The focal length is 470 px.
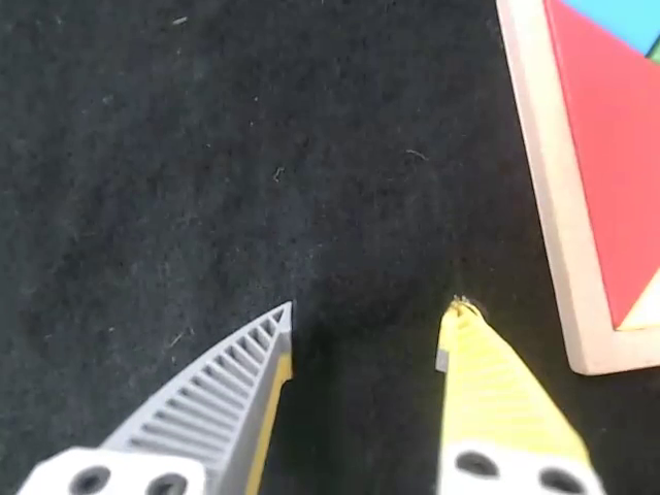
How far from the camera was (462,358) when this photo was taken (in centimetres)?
10.3

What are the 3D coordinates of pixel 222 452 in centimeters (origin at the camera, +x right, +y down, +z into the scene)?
(-1.6, 3.5, 7.9)

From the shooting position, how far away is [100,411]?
134 mm

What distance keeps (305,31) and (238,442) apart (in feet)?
0.38

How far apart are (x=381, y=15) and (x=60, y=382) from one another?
0.469 feet

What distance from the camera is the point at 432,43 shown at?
0.14m

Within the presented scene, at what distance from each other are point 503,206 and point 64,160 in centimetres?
13.0

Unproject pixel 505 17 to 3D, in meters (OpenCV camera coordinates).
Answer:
(0.055, -0.066, 0.139)

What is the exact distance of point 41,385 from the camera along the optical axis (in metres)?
0.14

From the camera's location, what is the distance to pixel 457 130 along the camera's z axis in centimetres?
13.9

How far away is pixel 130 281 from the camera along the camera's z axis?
0.447 ft

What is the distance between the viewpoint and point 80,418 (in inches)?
5.27

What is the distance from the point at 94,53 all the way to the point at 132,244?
6.0cm

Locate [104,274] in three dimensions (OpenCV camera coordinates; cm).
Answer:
(-6.2, 1.0, 13.6)

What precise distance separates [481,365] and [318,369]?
4.9 centimetres

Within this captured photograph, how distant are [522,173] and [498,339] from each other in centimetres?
5.4

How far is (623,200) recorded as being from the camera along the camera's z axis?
0.13 metres

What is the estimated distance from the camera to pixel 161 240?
13.7 centimetres
